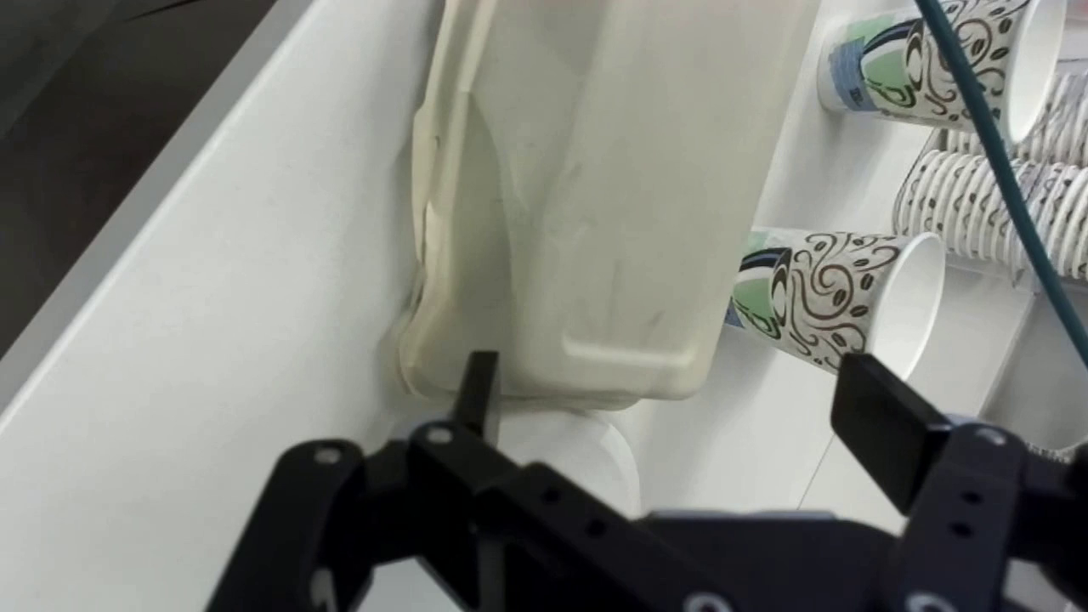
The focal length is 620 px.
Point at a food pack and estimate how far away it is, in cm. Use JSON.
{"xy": [637, 212], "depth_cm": 20.9}
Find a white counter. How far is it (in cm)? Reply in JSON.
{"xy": [212, 341], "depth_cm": 20.1}
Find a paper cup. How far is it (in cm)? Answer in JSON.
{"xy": [832, 297], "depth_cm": 30.5}
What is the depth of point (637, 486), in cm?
36.0
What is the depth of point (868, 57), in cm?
38.4
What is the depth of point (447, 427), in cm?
11.7
